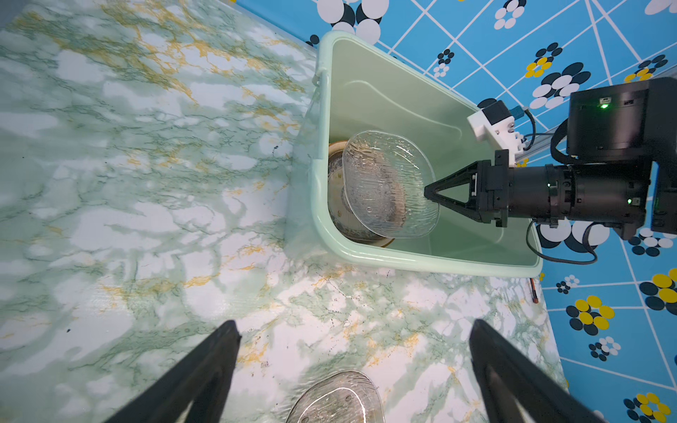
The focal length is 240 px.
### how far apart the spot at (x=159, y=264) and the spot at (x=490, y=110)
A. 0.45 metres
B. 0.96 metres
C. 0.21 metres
A

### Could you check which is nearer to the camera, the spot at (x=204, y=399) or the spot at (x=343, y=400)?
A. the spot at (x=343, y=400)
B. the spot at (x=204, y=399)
B

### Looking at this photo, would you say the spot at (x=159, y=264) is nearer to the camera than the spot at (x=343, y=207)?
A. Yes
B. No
A

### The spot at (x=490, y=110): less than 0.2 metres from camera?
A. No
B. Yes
A

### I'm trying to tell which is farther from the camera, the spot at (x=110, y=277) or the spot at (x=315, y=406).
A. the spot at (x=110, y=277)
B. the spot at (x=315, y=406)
B

